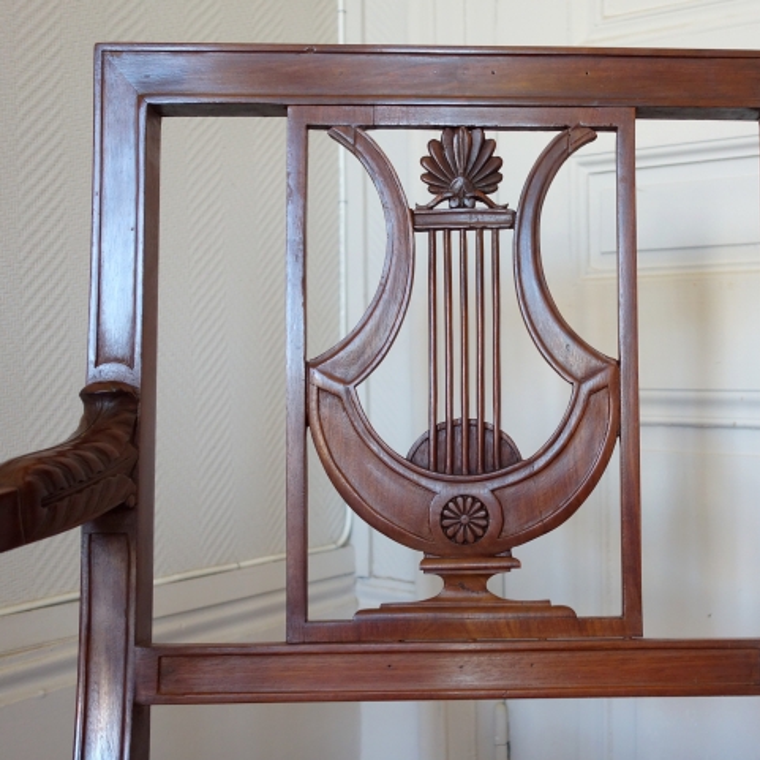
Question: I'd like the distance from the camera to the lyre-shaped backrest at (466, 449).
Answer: Depth: 990 mm.

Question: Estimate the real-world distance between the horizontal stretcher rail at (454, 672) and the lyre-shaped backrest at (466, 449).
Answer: 146 mm

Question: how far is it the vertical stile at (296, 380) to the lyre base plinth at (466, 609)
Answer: roughly 189 mm

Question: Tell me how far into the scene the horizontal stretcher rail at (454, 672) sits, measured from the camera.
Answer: The camera is 960 mm from the horizontal stretcher rail at (454, 672).

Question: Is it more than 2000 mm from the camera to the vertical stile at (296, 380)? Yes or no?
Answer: No.

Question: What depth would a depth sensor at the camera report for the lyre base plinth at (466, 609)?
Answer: The depth is 973 mm.

